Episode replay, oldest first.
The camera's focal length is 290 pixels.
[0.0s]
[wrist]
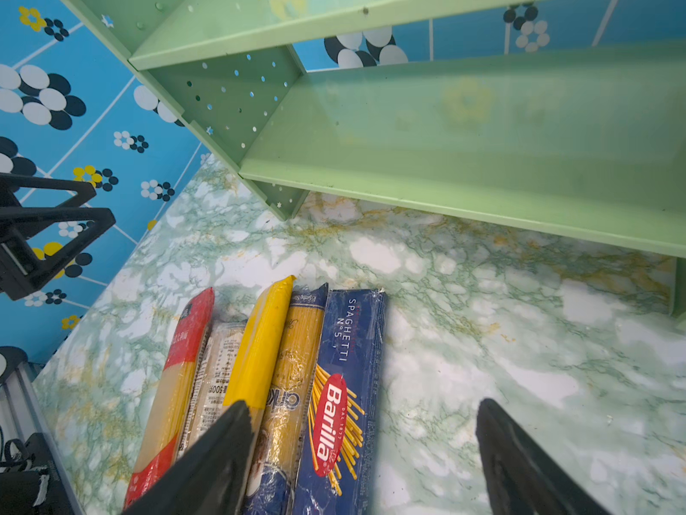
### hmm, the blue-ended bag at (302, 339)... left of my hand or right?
left

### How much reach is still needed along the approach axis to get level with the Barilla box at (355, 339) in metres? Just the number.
0.184

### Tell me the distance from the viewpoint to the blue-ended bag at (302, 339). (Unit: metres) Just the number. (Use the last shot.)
0.353

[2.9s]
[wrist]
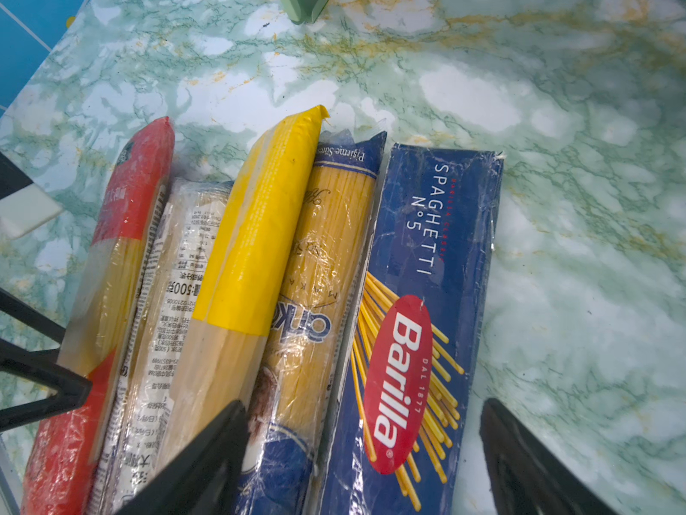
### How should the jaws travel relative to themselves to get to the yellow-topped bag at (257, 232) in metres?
left: 0.063, up: 0.017 and forward: 0.101

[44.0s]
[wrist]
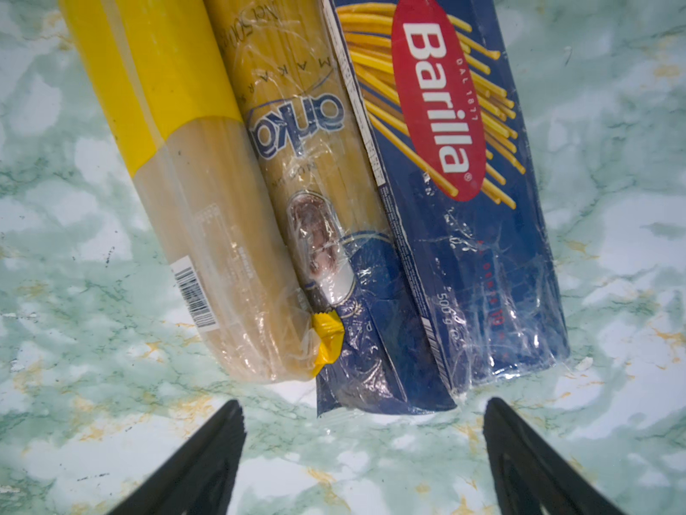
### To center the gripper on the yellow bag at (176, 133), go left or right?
left

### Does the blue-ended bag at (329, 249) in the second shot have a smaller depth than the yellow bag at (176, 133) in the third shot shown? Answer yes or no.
no

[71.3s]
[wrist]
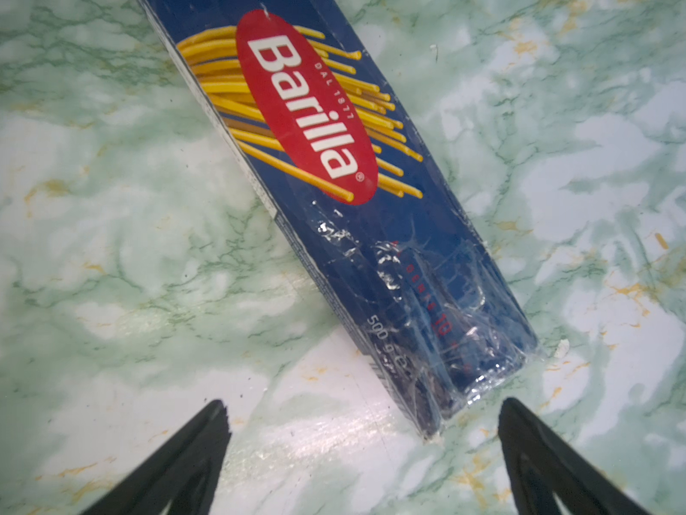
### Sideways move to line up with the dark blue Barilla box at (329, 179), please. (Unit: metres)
left: 0.011

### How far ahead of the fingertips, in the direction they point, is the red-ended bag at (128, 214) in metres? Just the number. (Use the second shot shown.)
0.153

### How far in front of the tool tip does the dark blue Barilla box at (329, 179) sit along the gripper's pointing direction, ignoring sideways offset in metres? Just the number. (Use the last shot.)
0.047

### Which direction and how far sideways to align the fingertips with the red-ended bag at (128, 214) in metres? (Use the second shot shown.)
left: 0.181

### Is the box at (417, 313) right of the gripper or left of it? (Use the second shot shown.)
right

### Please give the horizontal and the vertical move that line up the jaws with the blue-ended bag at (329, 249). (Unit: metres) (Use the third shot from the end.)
left: 0.020 and up: 0.002

